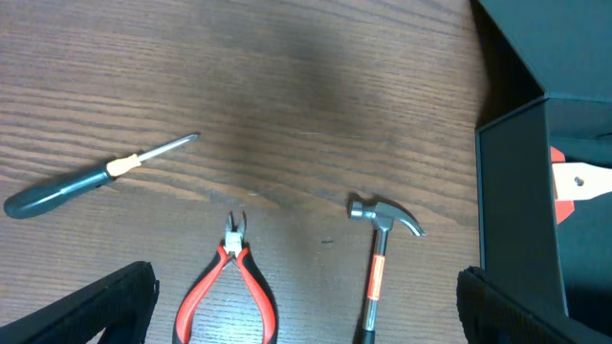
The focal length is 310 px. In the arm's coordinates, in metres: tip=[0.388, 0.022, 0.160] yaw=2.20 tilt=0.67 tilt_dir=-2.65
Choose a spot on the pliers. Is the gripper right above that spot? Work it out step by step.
Pliers: at (256, 290)
Going straight down, the gripper lands at: (284, 254)
Gap right in the image ~ -0.021 m
Gap up in the image ~ -0.028 m
Image right, in the arm's axes = (cos(yaw), sin(yaw)) = (cos(2.20), sin(2.20)) = (-0.589, 0.808)
Image up, in the arm's axes = (-sin(yaw), cos(yaw)) = (-0.808, -0.589)
Move = gap right * image right + gap up * image up = -0.021 * (-0.589, 0.808) + (-0.028) * (-0.808, -0.589) = (0.035, 0.000) m
Goal = tip + move = (0.388, 0.022) + (0.035, 0.000) = (0.423, 0.022) m
Length of the move = sqrt(0.035**2 + 0.000**2) = 0.035 m
Lined up (within 0.02 m)? 0.035 >= 0.02, so no
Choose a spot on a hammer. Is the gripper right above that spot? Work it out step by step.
Hammer: at (381, 253)
Going straight down, the gripper lands at: (284, 254)
Gap right in the image ~ 0.079 m
Gap up in the image ~ 0.000 m
Image right, in the arm's axes = (cos(yaw), sin(yaw)) = (cos(2.20), sin(2.20)) = (-0.589, 0.808)
Image up, in the arm's axes = (-sin(yaw), cos(yaw)) = (-0.808, -0.589)
Move = gap right * image right + gap up * image up = 0.079 * (-0.589, 0.808) + 0.000 * (-0.808, -0.589) = (-0.047, 0.064) m
Goal = tip + move = (0.388, 0.022) + (-0.047, 0.064) = (0.341, 0.086) m
Length of the move = sqrt((-0.047)**2 + 0.064**2) = 0.079 m
Lined up (within 0.02 m)? 0.079 >= 0.02, so no
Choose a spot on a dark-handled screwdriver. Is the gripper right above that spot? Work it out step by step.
Dark-handled screwdriver: at (97, 176)
Going straight down, the gripper lands at: (284, 254)
Gap right in the image ~ -0.150 m
Gap up in the image ~ 0.059 m
Image right, in the arm's axes = (cos(yaw), sin(yaw)) = (cos(2.20), sin(2.20)) = (-0.589, 0.808)
Image up, in the arm's axes = (-sin(yaw), cos(yaw)) = (-0.808, -0.589)
Move = gap right * image right + gap up * image up = -0.150 * (-0.589, 0.808) + 0.059 * (-0.808, -0.589) = (0.041, -0.156) m
Goal = tip + move = (0.388, 0.022) + (0.041, -0.156) = (0.429, -0.134) m
Length of the move = sqrt(0.041**2 + (-0.156)**2) = 0.161 m
Lined up (within 0.02 m)? 0.161 >= 0.02, so no
